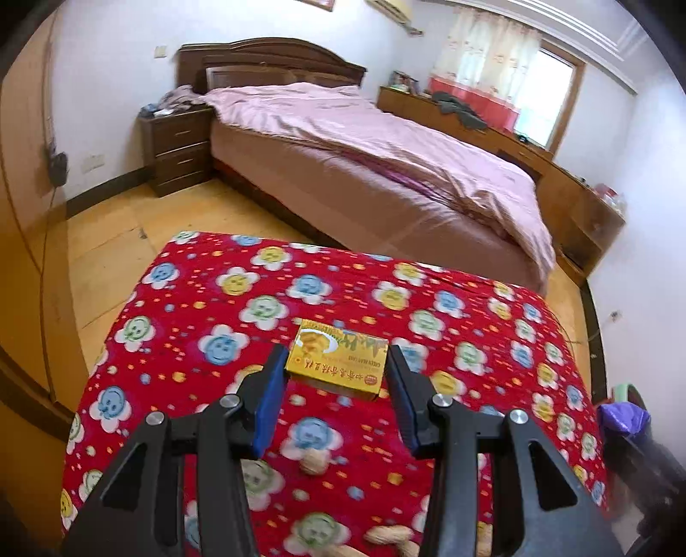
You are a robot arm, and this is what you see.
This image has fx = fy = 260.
### If you stretched a string from the pink quilt near (386, 142) straight to the small yellow cardboard box near (339, 359), how long would it be? Round it. Tell me briefly.
Somewhere around 106 centimetres.

### If you stretched a string from the red smiley-flower cloth near (240, 309) straight to the dark nightstand near (180, 150), how long would it be? Round it. Tell me briefly.
Somewhere around 156 centimetres.

### If you stretched a string from the spot at pixel (362, 129) straight to the spot at pixel (284, 316), how long would it be? Round it. Tell me briefly.
Somewhere around 125 centimetres.

### If you stretched a string from the spot at pixel (171, 94) straight to the spot at pixel (543, 171), how long would it be? Round it. Tell me briefly.
Somewhere around 346 centimetres.

### If you stretched a string from the spot at pixel (289, 81) straight to the spot at pixel (444, 72), how long would it be? Round it. Tell me briefly.
Somewhere around 216 centimetres.

### Of the red smiley-flower cloth near (240, 309) and the dark nightstand near (180, 150), which lies nearer to the camera? Tell me briefly.
Looks like the red smiley-flower cloth.

